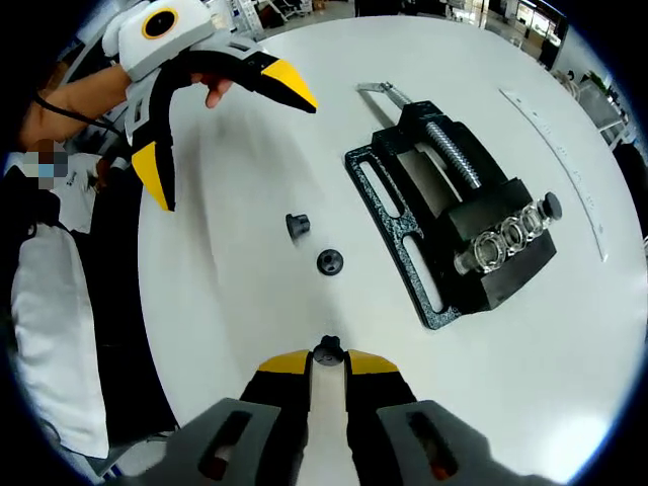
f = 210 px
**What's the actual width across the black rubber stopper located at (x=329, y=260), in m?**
0.017

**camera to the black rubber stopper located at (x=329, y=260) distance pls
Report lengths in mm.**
142

